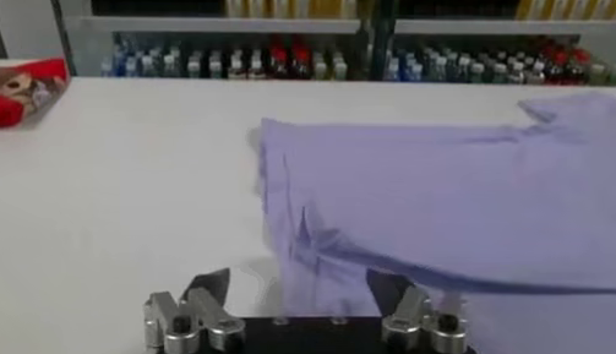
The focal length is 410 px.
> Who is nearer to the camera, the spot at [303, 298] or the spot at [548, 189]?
The spot at [303, 298]
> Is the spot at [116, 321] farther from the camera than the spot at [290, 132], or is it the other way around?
The spot at [290, 132]
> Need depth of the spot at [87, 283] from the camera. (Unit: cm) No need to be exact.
Around 28 centimetres
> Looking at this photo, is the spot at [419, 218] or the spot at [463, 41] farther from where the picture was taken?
The spot at [463, 41]
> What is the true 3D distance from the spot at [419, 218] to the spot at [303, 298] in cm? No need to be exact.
Around 14 centimetres
